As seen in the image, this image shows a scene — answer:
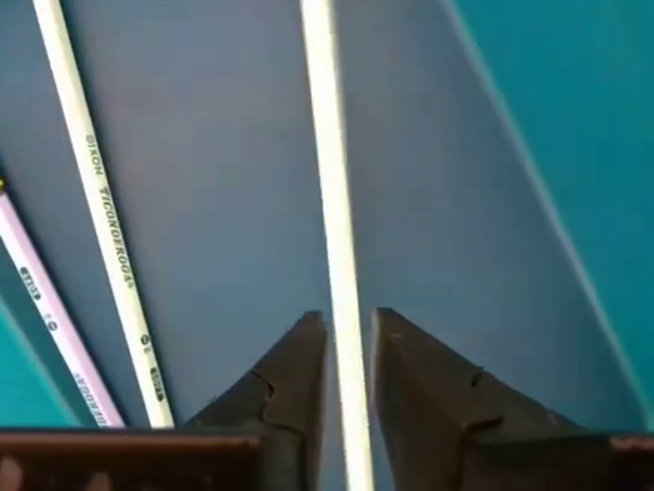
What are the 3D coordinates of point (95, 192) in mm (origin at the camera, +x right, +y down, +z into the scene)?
(-72, -17, 143)

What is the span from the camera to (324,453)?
0.159 metres

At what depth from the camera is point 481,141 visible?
0.473 ft

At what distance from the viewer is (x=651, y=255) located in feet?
0.491

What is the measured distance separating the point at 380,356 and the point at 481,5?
0.347ft

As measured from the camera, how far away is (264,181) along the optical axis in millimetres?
146

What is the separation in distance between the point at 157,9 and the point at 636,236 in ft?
0.516

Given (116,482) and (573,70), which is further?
(573,70)

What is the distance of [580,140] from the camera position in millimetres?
144

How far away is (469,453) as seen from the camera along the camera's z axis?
5.5 centimetres

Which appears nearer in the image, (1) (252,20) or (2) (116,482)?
(2) (116,482)

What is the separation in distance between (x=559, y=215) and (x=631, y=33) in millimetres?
54

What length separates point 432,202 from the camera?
147mm

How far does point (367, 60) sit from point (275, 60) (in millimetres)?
27

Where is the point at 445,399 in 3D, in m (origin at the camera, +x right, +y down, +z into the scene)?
(0.015, 0.020, 0.064)

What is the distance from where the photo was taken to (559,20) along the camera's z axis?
0.139 metres

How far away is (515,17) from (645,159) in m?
0.056

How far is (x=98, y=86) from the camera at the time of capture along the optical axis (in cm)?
14.1

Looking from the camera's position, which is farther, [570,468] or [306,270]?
[306,270]

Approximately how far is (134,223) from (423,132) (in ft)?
0.305

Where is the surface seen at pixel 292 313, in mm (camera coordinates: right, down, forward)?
(-11, 22, 153)
